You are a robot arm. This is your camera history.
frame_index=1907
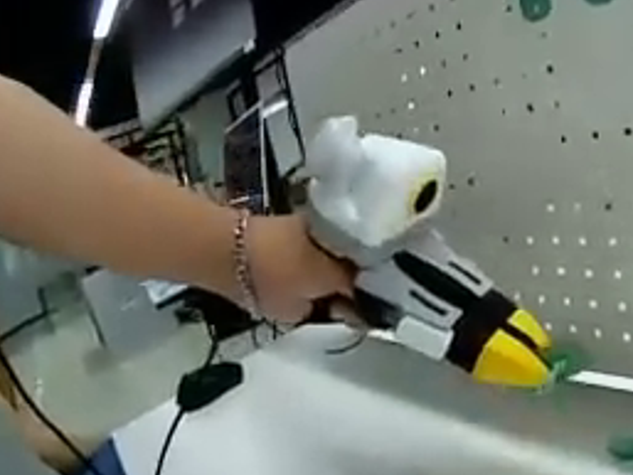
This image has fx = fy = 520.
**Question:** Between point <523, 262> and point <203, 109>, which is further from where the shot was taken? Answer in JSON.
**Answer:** {"result": "point <203, 109>"}

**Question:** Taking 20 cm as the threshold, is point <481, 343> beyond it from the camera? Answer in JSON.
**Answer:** {"result": true}

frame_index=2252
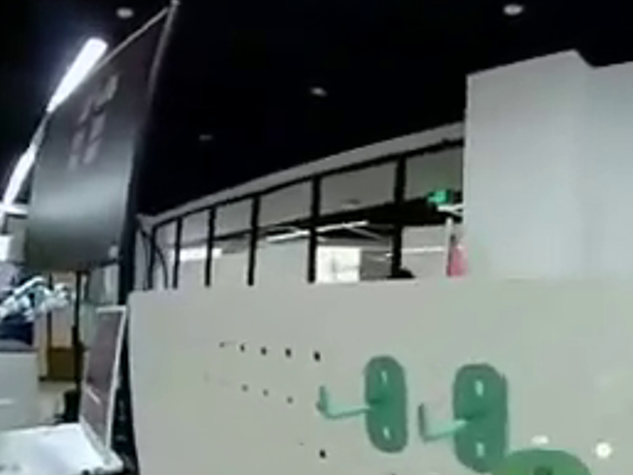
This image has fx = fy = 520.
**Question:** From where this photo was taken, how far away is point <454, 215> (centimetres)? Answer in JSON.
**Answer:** {"result_cm": 374.9}

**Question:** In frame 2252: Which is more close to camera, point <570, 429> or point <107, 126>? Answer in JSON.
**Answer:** {"result": "point <570, 429>"}

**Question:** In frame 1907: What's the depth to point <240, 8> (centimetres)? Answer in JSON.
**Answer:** {"result_cm": 76.9}

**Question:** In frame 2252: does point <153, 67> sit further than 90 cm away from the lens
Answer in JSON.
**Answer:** {"result": false}

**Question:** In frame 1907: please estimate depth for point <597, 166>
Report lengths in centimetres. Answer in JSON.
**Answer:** {"result_cm": 31.4}

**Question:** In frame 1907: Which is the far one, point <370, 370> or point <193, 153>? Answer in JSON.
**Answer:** {"result": "point <193, 153>"}

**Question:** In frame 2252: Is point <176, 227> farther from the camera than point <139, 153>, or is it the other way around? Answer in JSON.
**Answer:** {"result": "point <176, 227>"}

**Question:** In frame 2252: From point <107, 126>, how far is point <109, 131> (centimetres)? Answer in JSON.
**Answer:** {"result_cm": 1.9}

